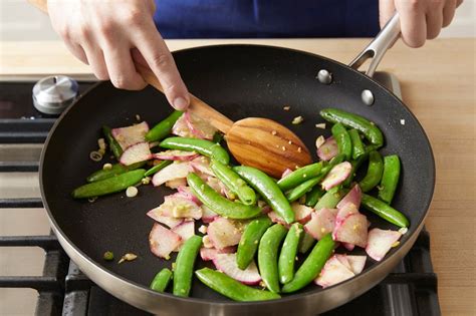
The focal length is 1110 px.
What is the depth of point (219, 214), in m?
0.86
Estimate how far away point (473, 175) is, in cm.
95.0
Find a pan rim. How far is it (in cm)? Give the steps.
Location: (232, 302)
Endpoints: (48, 215), (434, 182)
Size in pixels = √((434 - 48)² + (215 - 182)²) = 387 px
True size ≈ 28.0 cm
Depth = focal length · true size / size in pixels = 1110 · 28.0 / 387 = 80.3 cm
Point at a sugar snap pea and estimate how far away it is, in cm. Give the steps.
Location: (232, 287)
Endpoints: (195, 273), (277, 298)
Size in pixels = √((277 - 195)² + (298 - 273)²) = 86 px
True size ≈ 6.3 cm
Depth = focal length · true size / size in pixels = 1110 · 6.3 / 86 = 81.3 cm
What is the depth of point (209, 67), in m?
1.00
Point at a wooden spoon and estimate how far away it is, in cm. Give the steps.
Location: (248, 135)
Endpoints: (136, 67), (306, 164)
Size in pixels = √((306 - 136)² + (164 - 67)²) = 196 px
True size ≈ 16.1 cm
Depth = focal length · true size / size in pixels = 1110 · 16.1 / 196 = 91.2 cm
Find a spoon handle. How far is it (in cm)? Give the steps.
Location: (194, 103)
Endpoints: (136, 67), (230, 127)
Size in pixels = √((230 - 136)² + (127 - 67)²) = 112 px
True size ≈ 9.1 cm
Depth = focal length · true size / size in pixels = 1110 · 9.1 / 112 = 90.2 cm
